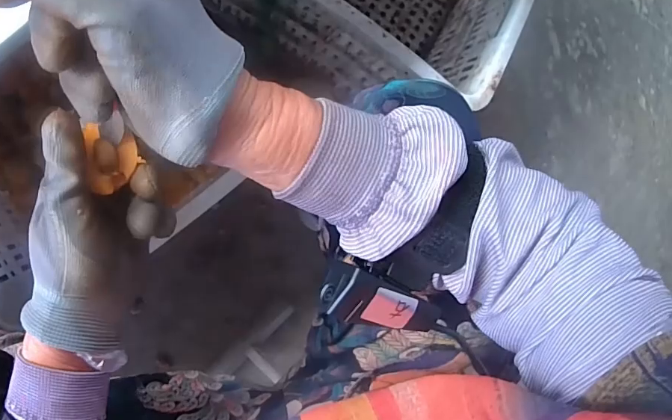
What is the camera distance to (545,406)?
0.597ft

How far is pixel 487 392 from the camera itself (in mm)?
216

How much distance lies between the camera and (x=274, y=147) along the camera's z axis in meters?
0.192

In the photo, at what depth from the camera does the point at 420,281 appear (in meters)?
0.249

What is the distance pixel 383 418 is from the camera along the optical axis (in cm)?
25.8

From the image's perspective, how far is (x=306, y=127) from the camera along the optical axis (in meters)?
0.194

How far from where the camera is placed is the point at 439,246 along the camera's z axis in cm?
22.3

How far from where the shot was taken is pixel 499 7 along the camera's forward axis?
0.592 metres

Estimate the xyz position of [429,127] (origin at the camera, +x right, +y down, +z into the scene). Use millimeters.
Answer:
(46, -39, 217)

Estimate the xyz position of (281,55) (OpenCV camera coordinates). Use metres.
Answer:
(-0.080, -0.245, 0.698)

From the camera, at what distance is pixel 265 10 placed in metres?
0.574
